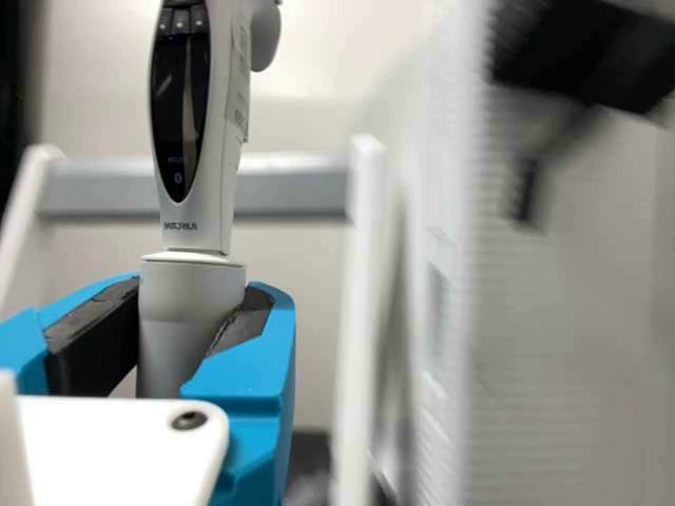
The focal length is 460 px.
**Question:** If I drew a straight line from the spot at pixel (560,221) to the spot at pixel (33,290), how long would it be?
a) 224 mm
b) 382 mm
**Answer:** b

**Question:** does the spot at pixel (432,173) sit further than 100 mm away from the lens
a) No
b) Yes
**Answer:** b

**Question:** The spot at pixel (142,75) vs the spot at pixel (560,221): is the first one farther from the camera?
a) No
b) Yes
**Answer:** b

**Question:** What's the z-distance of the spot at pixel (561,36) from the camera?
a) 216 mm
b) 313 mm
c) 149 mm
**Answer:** a

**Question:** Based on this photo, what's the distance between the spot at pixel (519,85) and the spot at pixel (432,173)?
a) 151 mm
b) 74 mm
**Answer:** b

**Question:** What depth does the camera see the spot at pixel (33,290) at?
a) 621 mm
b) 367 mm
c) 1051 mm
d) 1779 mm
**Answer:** b

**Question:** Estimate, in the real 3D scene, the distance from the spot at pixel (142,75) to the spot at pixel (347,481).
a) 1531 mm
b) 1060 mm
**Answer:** b

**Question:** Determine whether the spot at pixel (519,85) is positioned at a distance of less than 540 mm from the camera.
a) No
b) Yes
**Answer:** b

